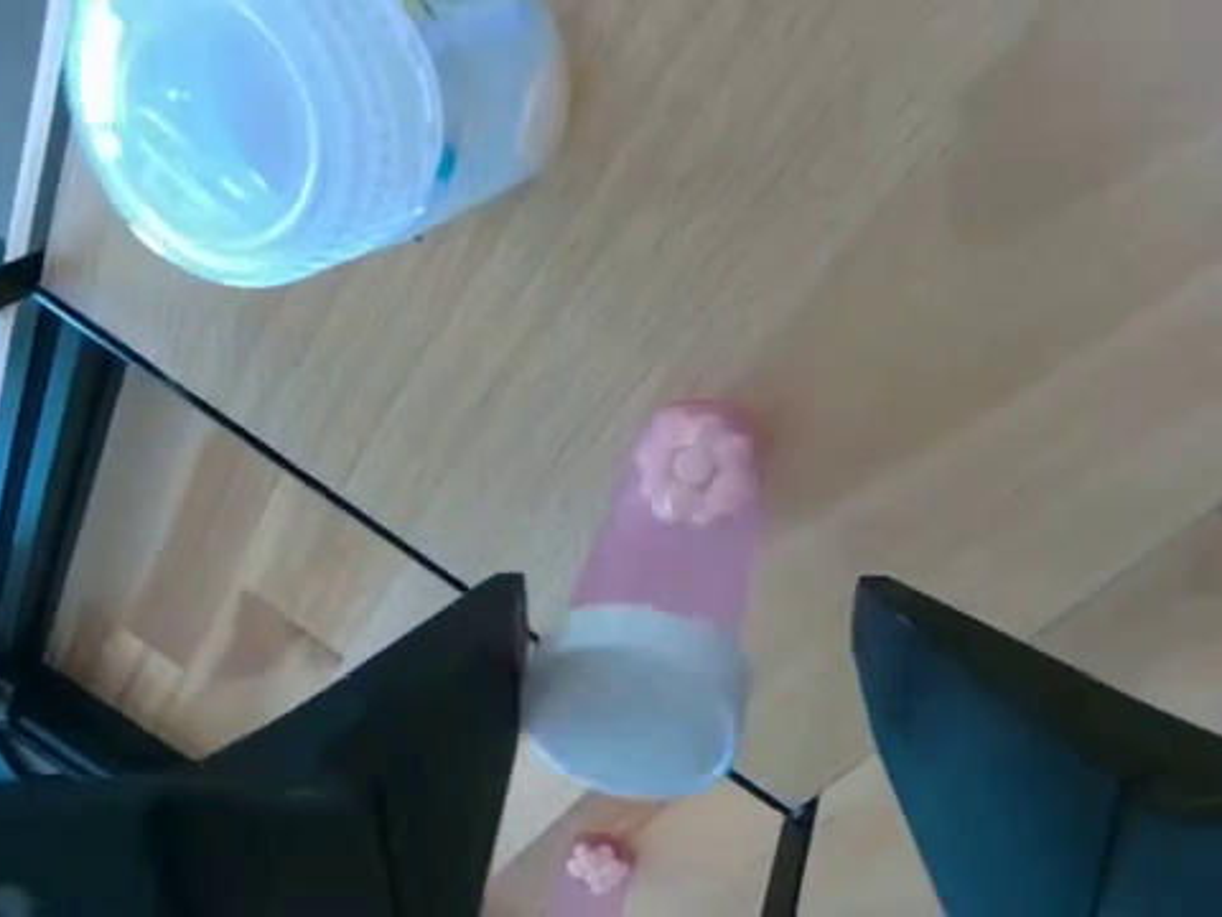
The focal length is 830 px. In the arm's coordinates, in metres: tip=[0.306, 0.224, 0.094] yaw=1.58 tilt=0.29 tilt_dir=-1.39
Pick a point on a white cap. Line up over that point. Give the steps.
White cap: at (258, 103)
Spot straight below the gripper: (754, 454)
Error right in the image ~ -0.038 m
Error up in the image ~ 0.061 m
Image right, in the arm's axes = (cos(yaw), sin(yaw)) = (cos(1.58), sin(1.58)) = (-0.009, 1.000)
Image up, in the arm's axes = (-sin(yaw), cos(yaw)) = (-1.000, -0.009)
Move = error right * image right + error up * image up = -0.038 * (-0.009, 1.000) + 0.061 * (-1.000, -0.009) = (-0.061, -0.039) m
Target = tip + move = (0.306, 0.224) + (-0.061, -0.039) = (0.245, 0.185) m
Distance to move = sqrt((-0.061)**2 + (-0.039)**2) = 0.072 m
Lined up before the move (within 0.02 m)? 0.072 >= 0.02, so no
